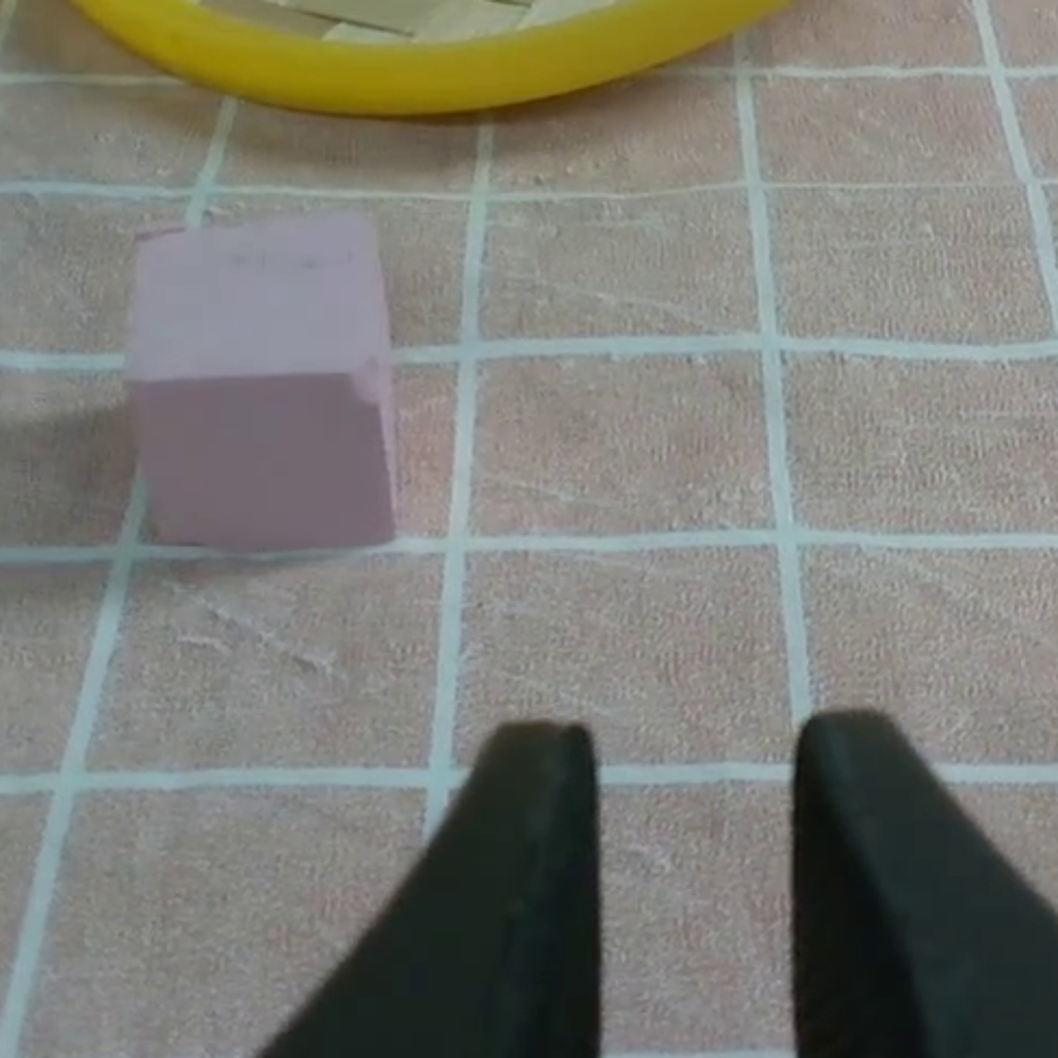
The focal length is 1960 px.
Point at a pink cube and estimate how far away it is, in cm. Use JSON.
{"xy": [263, 324], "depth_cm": 26.7}
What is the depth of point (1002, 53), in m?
0.376
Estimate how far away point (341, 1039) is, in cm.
8.0
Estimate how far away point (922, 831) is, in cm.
9.8
